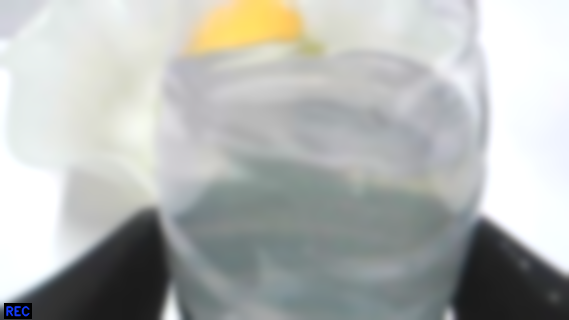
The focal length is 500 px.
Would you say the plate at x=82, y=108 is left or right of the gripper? left
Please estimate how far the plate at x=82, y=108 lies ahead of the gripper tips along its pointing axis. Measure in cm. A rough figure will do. 11
